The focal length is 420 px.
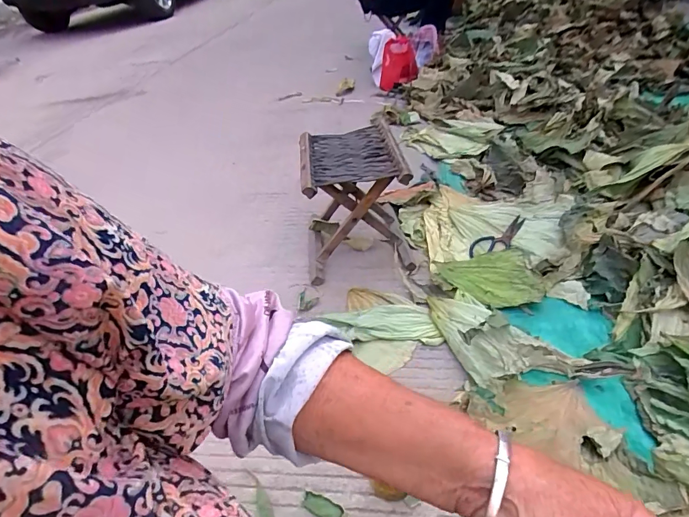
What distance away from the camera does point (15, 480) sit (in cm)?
12.7

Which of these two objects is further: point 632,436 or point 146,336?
point 632,436

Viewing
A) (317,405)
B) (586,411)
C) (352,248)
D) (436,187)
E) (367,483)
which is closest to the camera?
(317,405)

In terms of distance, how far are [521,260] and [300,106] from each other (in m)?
1.70

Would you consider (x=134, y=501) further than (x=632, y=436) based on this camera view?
No

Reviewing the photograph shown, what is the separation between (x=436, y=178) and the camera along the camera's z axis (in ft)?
4.99

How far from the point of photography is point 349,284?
1152mm

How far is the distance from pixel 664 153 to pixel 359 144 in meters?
0.80

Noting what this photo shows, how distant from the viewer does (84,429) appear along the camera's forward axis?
16.2 cm

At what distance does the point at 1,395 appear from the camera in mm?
142

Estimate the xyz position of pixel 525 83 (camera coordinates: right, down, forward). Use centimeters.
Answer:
(75.2, -72.6, 175.5)

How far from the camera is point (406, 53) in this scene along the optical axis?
7.720ft

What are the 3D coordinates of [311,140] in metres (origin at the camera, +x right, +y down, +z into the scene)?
(-0.089, -0.320, 1.145)

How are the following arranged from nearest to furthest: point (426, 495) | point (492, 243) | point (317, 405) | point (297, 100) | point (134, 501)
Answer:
point (134, 501) → point (426, 495) → point (317, 405) → point (492, 243) → point (297, 100)

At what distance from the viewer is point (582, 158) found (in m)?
1.21

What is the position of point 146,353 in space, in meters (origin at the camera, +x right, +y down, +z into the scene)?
(-0.085, 0.041, 0.182)

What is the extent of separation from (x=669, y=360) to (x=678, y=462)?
0.21 m

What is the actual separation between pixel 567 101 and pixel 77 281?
1.96m

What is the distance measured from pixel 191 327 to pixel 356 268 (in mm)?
941

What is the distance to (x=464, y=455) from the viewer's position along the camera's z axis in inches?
9.69

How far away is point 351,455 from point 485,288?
0.81 meters

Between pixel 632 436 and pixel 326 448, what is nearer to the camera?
pixel 326 448

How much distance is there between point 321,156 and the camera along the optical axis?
1.06 m
